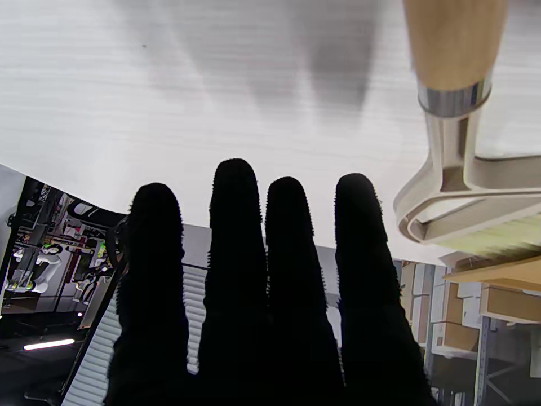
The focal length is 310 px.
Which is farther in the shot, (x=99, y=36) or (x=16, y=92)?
(x=16, y=92)

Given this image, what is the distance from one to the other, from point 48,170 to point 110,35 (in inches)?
10.23

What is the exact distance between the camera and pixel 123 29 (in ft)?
0.396

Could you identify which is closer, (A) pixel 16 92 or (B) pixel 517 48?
(B) pixel 517 48

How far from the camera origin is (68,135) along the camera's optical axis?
224 millimetres

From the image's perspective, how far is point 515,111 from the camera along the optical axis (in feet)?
0.413

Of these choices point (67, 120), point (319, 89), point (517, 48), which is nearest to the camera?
point (517, 48)

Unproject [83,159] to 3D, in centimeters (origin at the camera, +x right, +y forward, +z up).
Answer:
(-17.4, 27.0, 4.0)

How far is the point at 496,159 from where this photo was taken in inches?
6.13

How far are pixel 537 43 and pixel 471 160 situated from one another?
63mm

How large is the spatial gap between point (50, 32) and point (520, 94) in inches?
7.50

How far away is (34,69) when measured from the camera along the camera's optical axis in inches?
6.02

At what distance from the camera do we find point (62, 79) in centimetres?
15.8

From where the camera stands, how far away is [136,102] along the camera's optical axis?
171 millimetres

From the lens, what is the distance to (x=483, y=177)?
6.34 inches

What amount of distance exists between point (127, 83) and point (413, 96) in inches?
5.38

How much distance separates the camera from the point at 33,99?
0.596 ft

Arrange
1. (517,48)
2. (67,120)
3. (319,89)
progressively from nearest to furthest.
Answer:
(517,48), (319,89), (67,120)

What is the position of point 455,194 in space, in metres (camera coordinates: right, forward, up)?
(0.099, 0.176, 0.005)

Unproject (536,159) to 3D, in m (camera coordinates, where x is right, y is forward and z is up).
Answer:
(0.120, 0.148, 0.020)

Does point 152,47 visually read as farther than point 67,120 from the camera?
No

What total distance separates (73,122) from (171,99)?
0.305 ft
